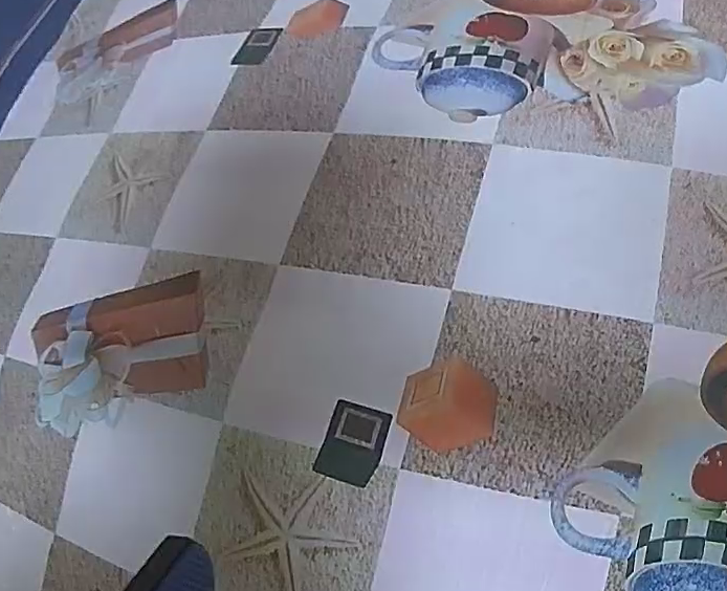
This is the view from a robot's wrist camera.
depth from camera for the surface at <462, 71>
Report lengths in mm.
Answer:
Approximately 254 mm
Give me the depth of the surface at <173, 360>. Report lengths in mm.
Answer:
Approximately 237 mm
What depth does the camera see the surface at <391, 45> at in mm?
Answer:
Approximately 273 mm
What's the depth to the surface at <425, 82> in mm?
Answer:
Approximately 258 mm
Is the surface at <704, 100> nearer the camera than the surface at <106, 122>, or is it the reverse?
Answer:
The surface at <704, 100>
